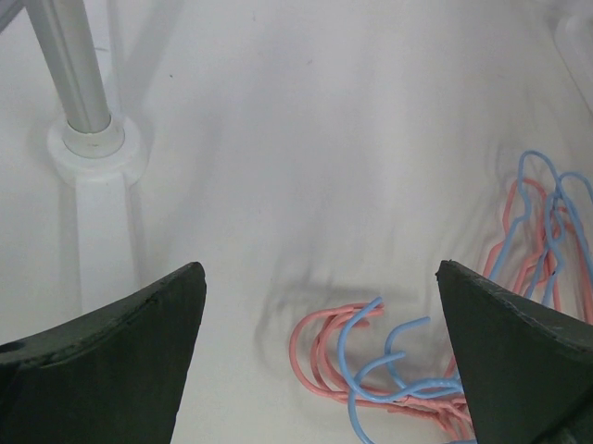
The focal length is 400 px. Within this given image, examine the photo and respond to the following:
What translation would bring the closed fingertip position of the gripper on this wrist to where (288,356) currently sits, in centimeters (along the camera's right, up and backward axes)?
(-1.5, -6.9, -11.1)

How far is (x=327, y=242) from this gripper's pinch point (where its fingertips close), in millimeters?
153

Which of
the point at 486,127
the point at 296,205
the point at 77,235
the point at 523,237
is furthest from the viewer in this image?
the point at 486,127

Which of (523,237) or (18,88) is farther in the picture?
(523,237)

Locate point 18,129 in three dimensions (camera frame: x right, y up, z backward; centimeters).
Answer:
(-19.9, 6.6, -29.9)

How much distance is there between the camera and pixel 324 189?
1.057ft

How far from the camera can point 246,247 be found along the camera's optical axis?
289mm

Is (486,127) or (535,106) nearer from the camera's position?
(486,127)

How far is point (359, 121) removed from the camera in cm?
36.2

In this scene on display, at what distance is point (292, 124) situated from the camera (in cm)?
34.7

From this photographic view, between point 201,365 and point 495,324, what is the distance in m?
0.197

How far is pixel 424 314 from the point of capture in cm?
28.8

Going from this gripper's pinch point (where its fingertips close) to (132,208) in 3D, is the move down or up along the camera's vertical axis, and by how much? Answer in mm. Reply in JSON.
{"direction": "up", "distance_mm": 28}

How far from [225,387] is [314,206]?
14.4cm

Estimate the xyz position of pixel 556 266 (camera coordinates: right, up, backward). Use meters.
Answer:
(0.222, -0.038, -0.322)

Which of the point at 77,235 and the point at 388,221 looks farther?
the point at 388,221

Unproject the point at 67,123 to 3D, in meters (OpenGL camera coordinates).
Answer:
(-0.144, 0.062, -0.261)

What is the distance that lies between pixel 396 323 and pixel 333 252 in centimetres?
6.9

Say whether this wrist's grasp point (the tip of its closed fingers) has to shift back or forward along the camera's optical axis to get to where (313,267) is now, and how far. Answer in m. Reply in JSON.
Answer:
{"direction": "forward", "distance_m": 0.141}

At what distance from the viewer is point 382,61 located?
40.4 cm

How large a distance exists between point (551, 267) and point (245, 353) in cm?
26.5

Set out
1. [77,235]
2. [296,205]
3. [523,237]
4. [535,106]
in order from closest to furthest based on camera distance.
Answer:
[77,235]
[296,205]
[523,237]
[535,106]

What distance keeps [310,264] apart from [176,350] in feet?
0.576

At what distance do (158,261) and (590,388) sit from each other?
25.4 cm

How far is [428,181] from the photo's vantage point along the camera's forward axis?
34.5 cm

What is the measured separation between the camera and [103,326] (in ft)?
0.291

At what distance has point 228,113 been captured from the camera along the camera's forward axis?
0.340 m
